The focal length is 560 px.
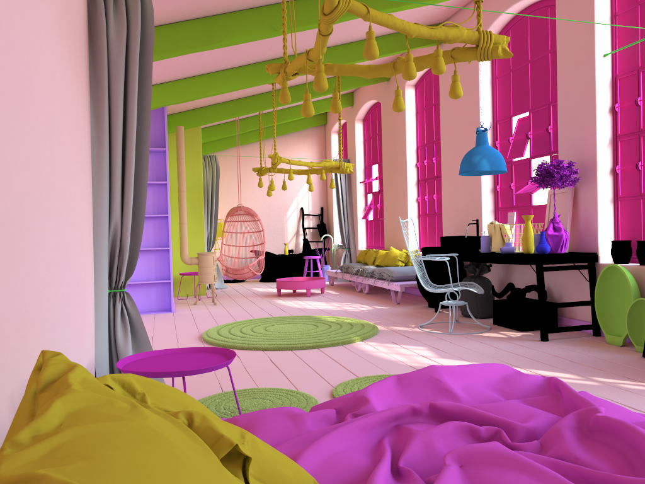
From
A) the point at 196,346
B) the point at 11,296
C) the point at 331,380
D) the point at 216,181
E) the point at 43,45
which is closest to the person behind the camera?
the point at 11,296

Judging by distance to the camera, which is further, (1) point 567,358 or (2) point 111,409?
(1) point 567,358

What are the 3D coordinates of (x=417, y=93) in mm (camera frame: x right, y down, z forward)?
(1641, -2662, 9606)

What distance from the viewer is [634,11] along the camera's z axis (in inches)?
205

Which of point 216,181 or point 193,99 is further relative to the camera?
point 216,181

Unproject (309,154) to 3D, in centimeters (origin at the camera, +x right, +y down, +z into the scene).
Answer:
(-33, -239, 1413)

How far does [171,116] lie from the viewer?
9.12 m

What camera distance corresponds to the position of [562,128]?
5885mm

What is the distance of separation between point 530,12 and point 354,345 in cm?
451

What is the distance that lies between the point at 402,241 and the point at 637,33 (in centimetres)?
531

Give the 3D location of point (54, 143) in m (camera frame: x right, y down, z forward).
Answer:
(-1.06, -0.42, 2.22)

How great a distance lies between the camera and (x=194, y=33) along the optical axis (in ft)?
17.3

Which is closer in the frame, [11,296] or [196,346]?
[11,296]

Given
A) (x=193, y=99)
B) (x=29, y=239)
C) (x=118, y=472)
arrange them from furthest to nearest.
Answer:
(x=193, y=99) > (x=29, y=239) > (x=118, y=472)

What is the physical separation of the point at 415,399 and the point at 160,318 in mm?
5805

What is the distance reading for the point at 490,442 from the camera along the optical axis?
1.67 m

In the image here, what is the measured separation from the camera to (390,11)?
5915mm

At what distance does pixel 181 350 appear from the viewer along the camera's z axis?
3.15m

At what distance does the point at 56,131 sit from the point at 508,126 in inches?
239

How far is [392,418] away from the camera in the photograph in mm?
1928

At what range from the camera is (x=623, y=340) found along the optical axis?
193 inches

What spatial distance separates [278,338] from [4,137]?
13.7ft

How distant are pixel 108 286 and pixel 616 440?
2.89 m
